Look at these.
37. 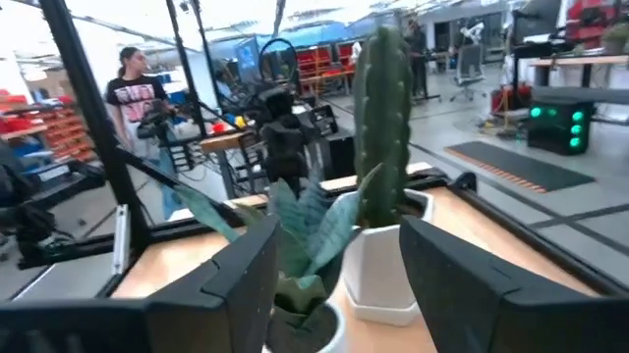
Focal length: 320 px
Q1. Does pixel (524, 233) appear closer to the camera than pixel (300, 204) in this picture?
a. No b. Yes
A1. a

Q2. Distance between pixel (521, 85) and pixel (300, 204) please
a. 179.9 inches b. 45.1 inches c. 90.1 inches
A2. a

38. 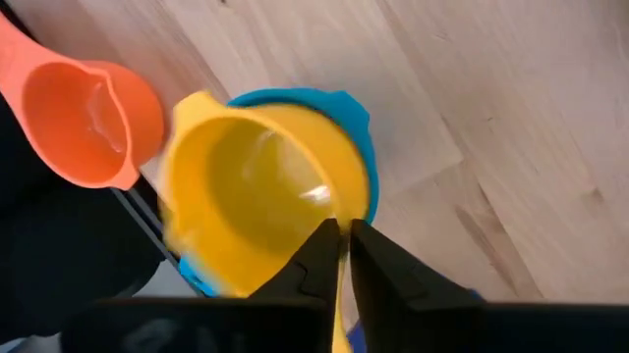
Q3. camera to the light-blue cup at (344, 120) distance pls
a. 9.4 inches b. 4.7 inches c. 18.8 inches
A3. b

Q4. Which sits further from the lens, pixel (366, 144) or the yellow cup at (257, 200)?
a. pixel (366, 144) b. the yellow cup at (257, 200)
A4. b

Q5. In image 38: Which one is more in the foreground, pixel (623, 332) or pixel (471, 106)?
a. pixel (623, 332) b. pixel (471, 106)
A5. a

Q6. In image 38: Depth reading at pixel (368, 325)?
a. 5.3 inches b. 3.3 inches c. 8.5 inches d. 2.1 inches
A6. b

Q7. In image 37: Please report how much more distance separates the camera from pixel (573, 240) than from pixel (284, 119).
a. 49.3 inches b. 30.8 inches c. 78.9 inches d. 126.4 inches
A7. a

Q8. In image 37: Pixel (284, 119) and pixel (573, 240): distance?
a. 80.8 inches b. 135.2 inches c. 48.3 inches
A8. a

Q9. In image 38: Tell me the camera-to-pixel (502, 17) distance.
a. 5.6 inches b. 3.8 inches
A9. a

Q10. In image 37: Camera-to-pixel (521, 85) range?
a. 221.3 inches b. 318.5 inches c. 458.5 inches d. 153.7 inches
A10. d

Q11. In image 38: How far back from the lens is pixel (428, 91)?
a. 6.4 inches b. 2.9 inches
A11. a

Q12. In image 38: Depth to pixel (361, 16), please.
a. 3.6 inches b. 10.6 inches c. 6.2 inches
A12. c

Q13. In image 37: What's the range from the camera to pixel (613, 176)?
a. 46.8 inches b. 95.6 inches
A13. b

